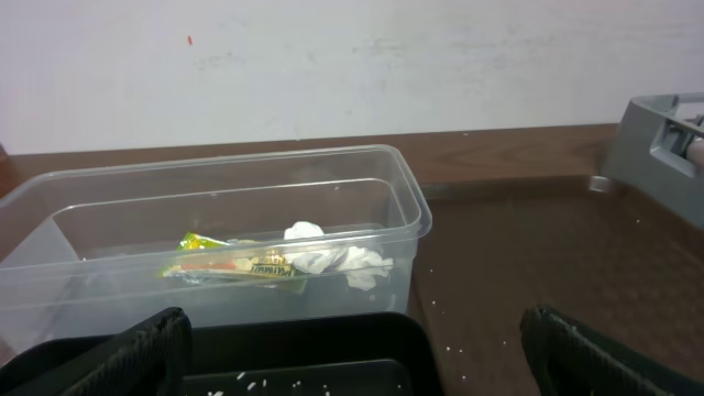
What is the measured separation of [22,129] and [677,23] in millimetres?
1050

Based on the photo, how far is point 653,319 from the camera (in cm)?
28.2

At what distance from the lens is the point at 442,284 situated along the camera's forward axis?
1.057 feet

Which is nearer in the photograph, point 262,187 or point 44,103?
point 262,187

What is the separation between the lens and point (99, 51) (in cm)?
52.2

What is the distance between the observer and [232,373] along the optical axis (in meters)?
0.26

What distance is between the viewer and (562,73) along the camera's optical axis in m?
0.57

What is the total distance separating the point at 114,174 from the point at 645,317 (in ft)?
1.52

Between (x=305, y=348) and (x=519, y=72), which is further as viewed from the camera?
(x=519, y=72)

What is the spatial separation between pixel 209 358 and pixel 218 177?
155mm

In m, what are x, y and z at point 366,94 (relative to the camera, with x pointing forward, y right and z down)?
(0.574, 0.020, -0.168)

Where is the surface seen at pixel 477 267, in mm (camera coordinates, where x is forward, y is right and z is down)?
(338, 117, 65)

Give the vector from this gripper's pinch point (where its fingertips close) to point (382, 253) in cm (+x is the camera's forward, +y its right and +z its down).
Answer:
(13.7, 1.9, 0.2)

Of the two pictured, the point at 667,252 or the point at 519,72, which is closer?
the point at 667,252

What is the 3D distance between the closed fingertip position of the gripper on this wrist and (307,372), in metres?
0.19

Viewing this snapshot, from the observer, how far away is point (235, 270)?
22.5 centimetres

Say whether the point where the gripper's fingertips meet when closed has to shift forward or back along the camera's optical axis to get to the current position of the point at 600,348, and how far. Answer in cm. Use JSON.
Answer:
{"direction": "back", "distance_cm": 2.8}

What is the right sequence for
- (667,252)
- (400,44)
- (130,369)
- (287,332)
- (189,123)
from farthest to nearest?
(189,123) → (400,44) → (667,252) → (287,332) → (130,369)

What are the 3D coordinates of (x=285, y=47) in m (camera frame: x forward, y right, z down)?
(0.532, -0.103, -0.226)

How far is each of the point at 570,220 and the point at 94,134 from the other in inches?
27.98

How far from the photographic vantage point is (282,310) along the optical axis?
0.815 feet

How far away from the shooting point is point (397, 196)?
12.17 inches

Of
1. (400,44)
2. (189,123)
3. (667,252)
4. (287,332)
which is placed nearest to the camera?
(287,332)

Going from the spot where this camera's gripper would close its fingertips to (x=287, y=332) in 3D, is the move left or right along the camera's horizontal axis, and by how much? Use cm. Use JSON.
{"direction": "left", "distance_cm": 4.6}

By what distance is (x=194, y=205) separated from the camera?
13.42 inches

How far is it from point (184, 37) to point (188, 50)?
0.055 feet

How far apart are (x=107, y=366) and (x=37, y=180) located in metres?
0.33
